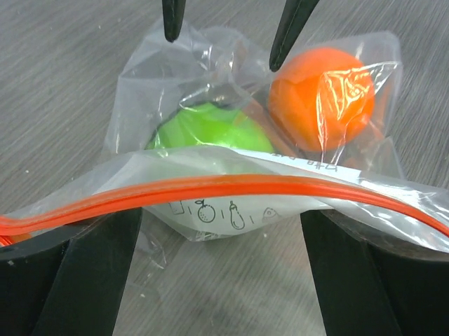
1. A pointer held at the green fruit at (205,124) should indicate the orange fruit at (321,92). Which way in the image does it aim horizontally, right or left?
right
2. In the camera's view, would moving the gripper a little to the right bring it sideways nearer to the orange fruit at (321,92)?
yes
